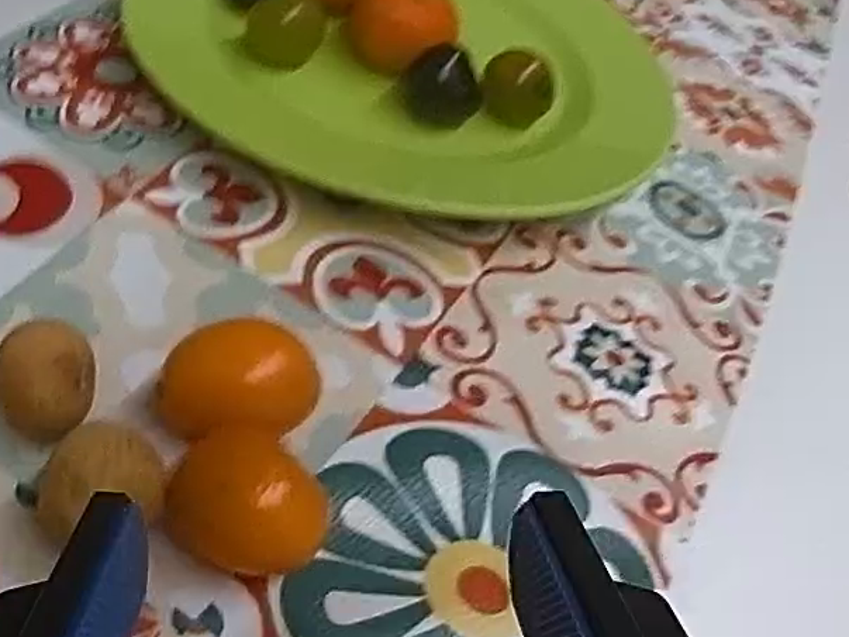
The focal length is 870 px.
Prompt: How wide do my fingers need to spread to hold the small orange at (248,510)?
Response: 0.035 m

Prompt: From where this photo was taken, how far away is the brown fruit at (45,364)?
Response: 0.190 m

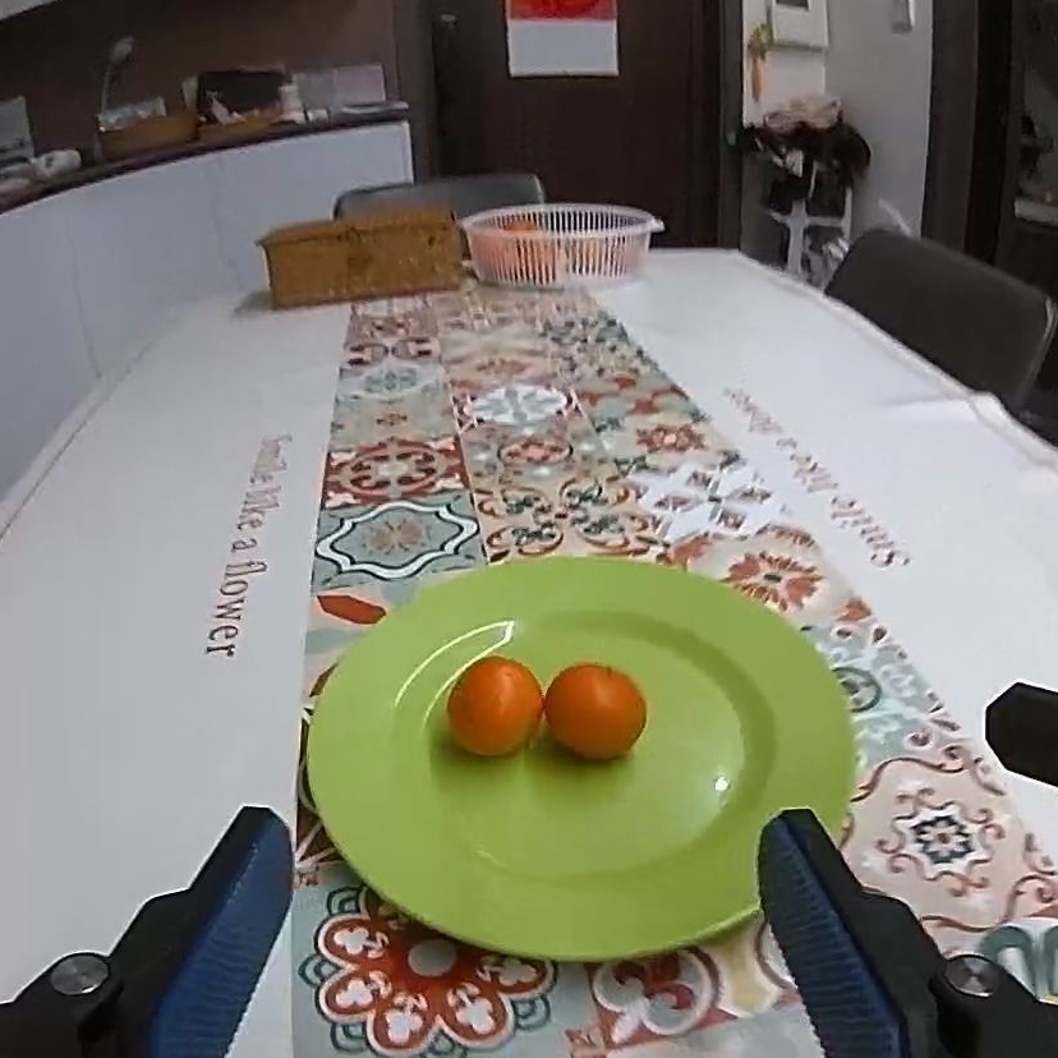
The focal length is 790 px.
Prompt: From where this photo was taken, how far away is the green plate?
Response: 0.276 m

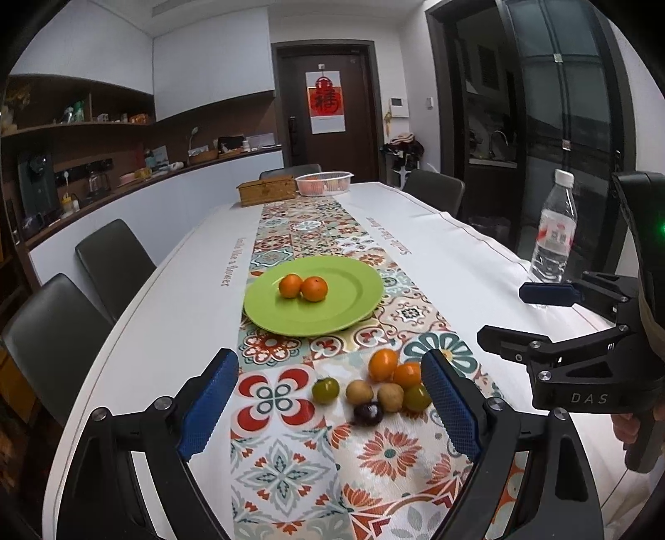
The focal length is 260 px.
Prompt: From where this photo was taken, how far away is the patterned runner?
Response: 0.176 m

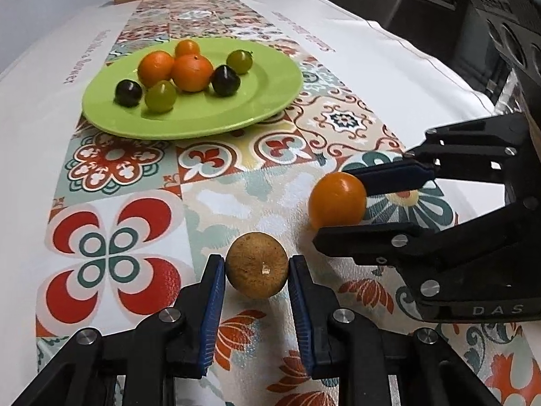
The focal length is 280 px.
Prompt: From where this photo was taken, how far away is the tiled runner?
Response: 0.164 m

